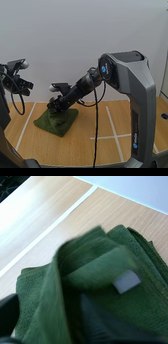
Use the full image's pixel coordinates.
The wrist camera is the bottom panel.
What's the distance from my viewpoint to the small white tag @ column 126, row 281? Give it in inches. 5.1
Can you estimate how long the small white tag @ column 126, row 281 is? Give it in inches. 0.9
